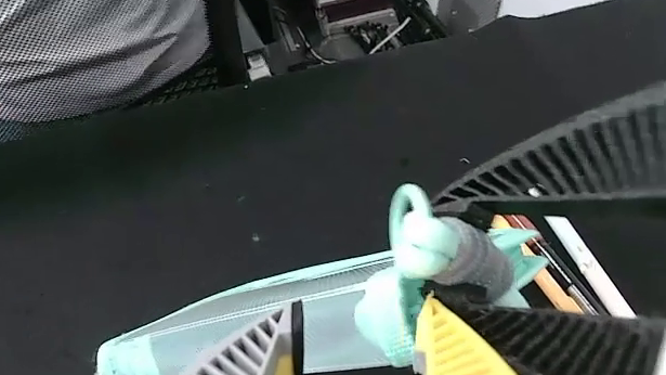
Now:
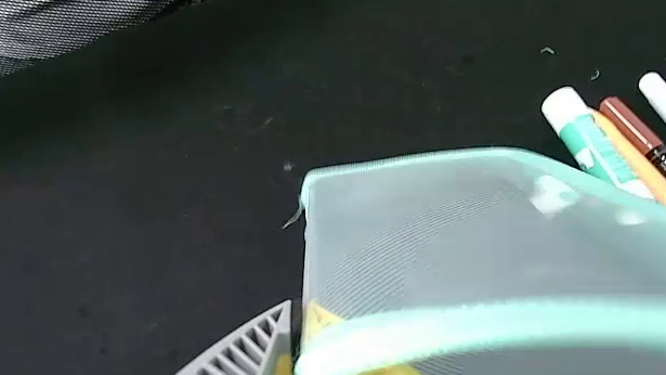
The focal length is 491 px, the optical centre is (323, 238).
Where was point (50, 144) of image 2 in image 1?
[46, 206]
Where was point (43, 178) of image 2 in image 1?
[39, 235]
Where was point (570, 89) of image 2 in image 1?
hidden
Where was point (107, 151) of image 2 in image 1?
[99, 215]
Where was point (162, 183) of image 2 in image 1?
[146, 246]
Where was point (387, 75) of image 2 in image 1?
[339, 169]
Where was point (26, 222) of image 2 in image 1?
[20, 273]
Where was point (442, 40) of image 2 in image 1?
[384, 145]
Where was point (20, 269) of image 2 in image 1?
[11, 314]
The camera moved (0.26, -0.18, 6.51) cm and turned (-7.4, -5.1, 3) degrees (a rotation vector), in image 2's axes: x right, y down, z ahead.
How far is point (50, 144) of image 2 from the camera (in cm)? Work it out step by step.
In image 1: (46, 206)
Lens distortion: small
With the camera's turn undone = (46, 206) rotated by (7.4, 5.1, -3) degrees = (95, 157)
Shift in x = 95 − 50 = 45 px
Pixels from centre = 95 − 323 = -228 px
Depth = (focal length × move right − pixels from centre × move ahead) / shift = (491 × 0.26 − (-228) × 6.51) / 45 = (127.66 − (-1484.28)) / 45 = 1611.94 / 45 = 35.8 cm
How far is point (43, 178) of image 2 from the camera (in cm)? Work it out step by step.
In image 1: (39, 235)
Lens distortion: small
With the camera's turn undone = (39, 235) rotated by (7.4, 5.1, -3) degrees = (91, 186)
Shift in x = 91 − 43 = 48 px
Pixels from centre = 91 − 323 = -232 px
Depth = (focal length × move right − pixels from centre × move ahead) / shift = (491 × 0.26 − (-232) × 6.51) / 48 = (127.66 − (-1510.32)) / 48 = 1637.98 / 48 = 34.1 cm
